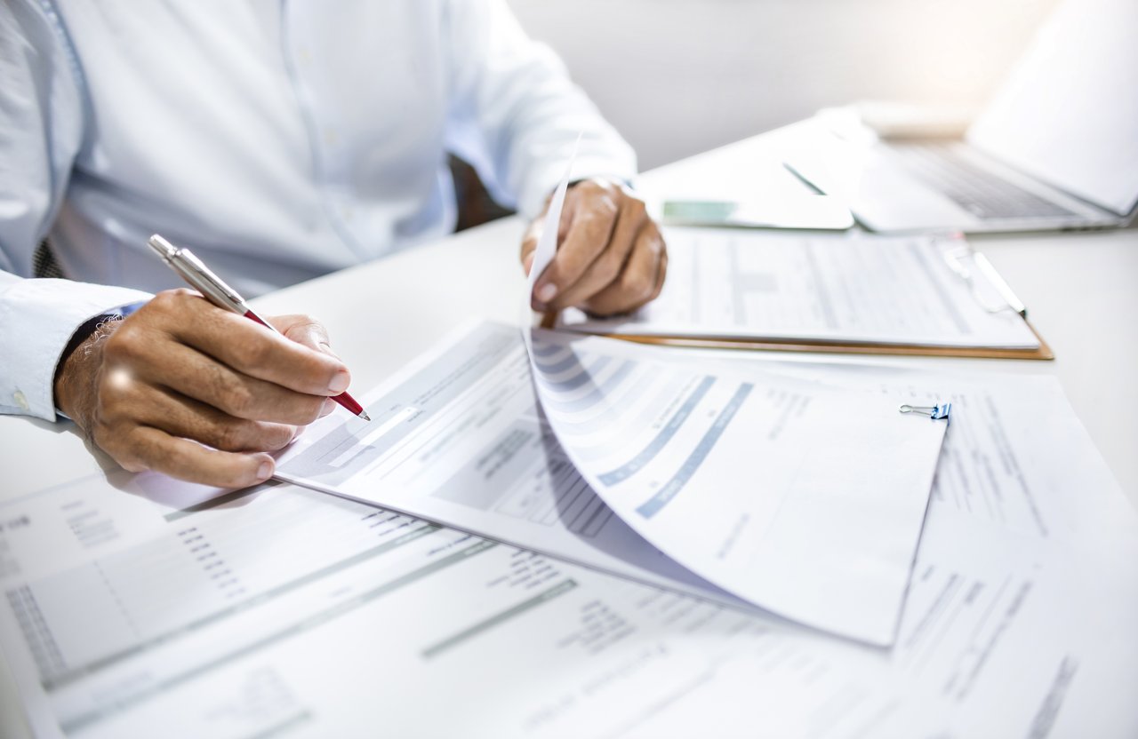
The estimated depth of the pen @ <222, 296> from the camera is 13.9 inches.
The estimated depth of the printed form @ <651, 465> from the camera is 13.7 inches.
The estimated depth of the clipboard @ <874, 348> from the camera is 18.2 inches.
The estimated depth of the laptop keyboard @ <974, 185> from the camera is 27.8 inches.
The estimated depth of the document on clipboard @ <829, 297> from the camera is 20.1 inches.
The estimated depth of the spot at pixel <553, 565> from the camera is 12.6 inches.
